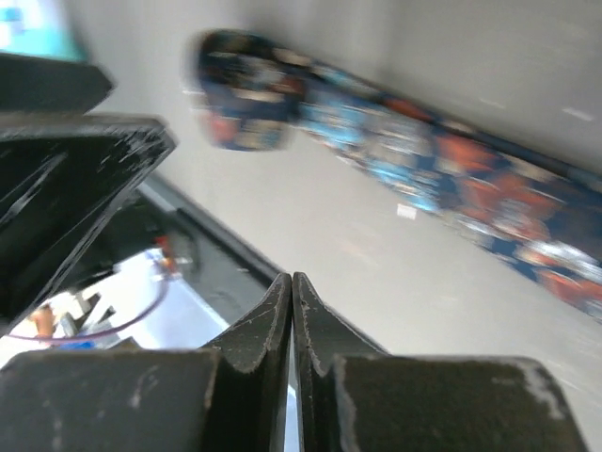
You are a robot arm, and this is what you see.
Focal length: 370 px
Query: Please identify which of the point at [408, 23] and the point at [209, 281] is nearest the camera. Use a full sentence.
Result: In the depth comparison of the point at [408, 23] and the point at [209, 281], the closer one is the point at [408, 23].
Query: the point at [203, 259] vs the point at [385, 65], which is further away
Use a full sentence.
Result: In terms of distance to the camera, between the point at [203, 259] and the point at [385, 65] the larger belongs to the point at [203, 259].
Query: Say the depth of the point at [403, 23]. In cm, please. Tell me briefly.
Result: The depth at the point at [403, 23] is 16 centimetres.
